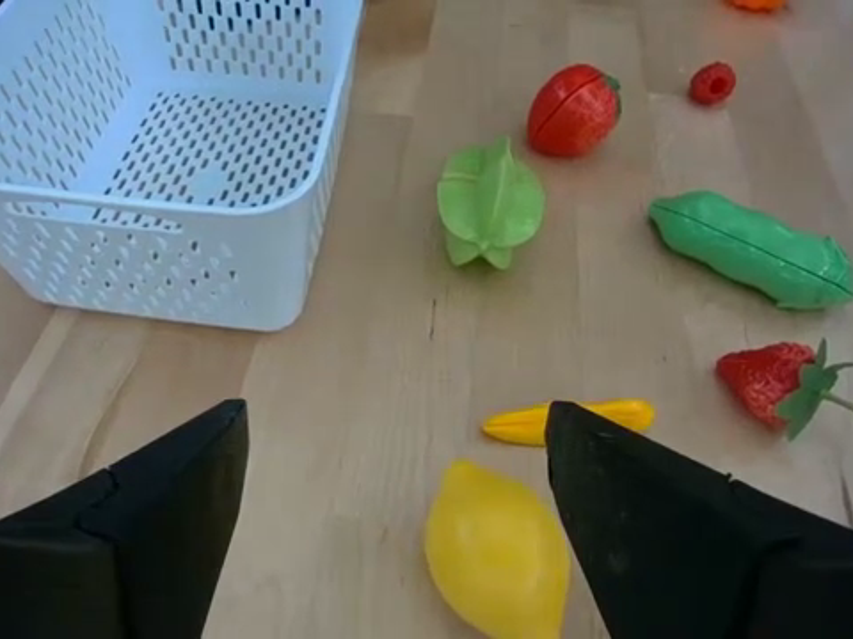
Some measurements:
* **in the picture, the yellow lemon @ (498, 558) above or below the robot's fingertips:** Below
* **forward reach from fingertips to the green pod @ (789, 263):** 15 cm
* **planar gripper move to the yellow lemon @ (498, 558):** Right by 4 cm, down by 7 cm
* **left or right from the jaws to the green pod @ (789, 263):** Right
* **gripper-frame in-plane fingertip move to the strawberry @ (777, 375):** Right by 16 cm, down by 4 cm
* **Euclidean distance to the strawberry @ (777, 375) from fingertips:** 19 cm
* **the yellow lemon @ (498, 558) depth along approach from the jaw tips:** 4 cm
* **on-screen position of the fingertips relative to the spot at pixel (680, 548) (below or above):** Above
